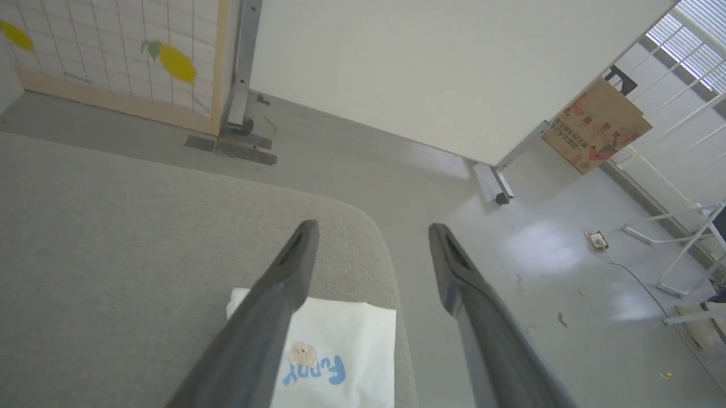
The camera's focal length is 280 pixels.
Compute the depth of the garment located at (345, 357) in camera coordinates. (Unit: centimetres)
~25.8 cm
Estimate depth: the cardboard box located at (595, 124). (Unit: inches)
~82.7 in
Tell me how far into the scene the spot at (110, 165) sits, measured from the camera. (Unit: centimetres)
~32.7 cm
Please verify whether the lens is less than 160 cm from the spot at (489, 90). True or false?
true
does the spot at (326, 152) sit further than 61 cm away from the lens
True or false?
true
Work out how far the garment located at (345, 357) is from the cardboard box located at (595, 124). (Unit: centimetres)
~268.7 cm
